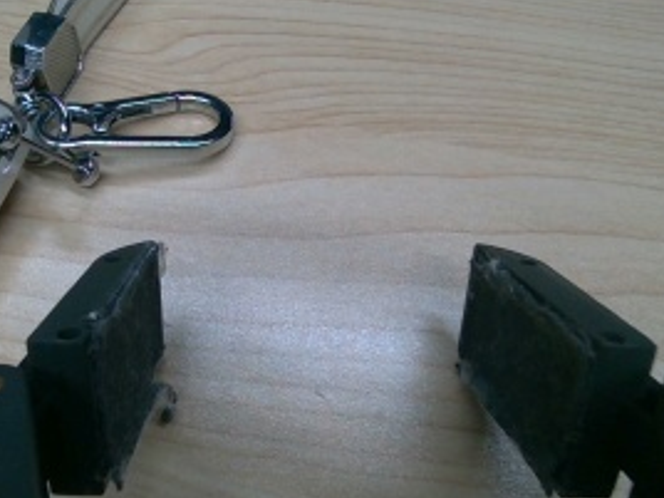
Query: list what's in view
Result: Two gripper jaws, a metal clip with some attached hardware, and a wood-grain surface.
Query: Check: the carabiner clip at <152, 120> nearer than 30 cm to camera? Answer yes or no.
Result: Yes.
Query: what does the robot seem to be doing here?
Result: It's holding its gripper open over the surface, perhaps getting ready to pick something up, though the exact task isn't clear.
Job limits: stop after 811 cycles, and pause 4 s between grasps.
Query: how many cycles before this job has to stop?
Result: The job has to stop after 811 cycles.
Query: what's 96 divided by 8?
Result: 96 divided by 8 is 12.
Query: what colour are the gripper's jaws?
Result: Black or very dark grey
